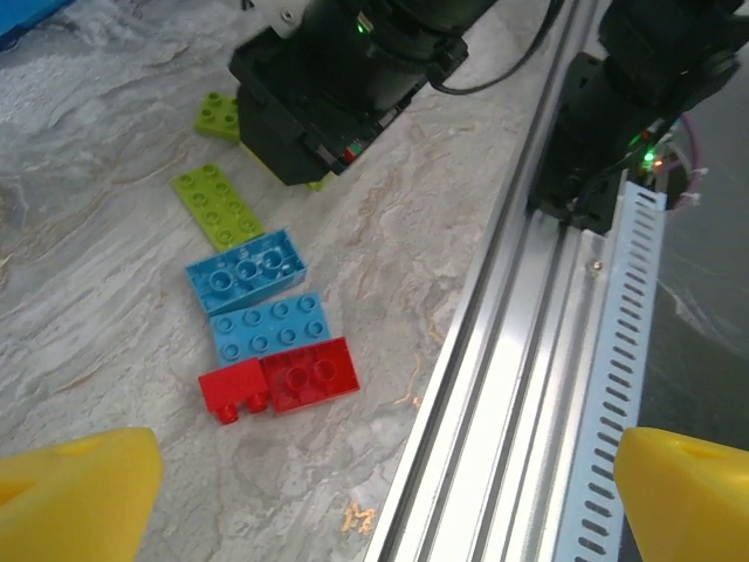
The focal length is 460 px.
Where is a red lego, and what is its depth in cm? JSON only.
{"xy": [308, 375], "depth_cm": 25.4}
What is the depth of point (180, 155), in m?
0.32
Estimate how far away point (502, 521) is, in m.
0.27
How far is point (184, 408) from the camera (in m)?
0.25
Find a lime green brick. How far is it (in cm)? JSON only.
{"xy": [227, 221], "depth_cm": 29.4}
